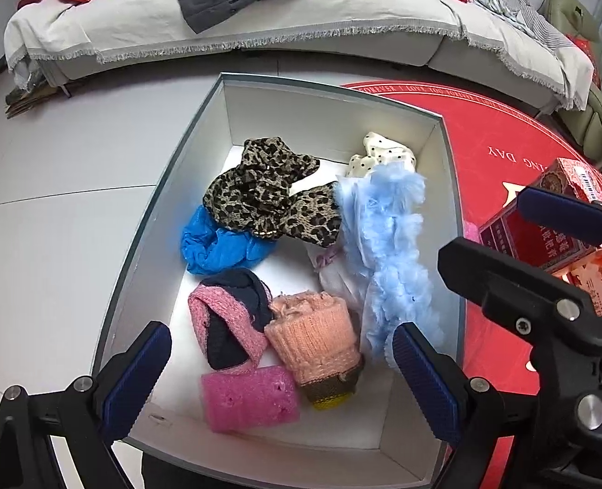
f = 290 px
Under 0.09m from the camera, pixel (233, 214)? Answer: No
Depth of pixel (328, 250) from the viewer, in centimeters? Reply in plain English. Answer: Relative to the camera, pixel (328, 250) sits at a depth of 21.0cm.
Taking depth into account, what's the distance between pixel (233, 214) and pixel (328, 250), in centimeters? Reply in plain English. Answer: Measured in 3D, the distance from pixel (233, 214) to pixel (328, 250) is 7.4cm.
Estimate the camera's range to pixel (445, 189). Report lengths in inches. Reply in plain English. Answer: The camera is separated from pixel (445, 189) by 7.7in.
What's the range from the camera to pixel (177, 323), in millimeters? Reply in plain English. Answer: Pixel (177, 323) has a depth from the camera of 211mm.
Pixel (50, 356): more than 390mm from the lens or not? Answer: Yes
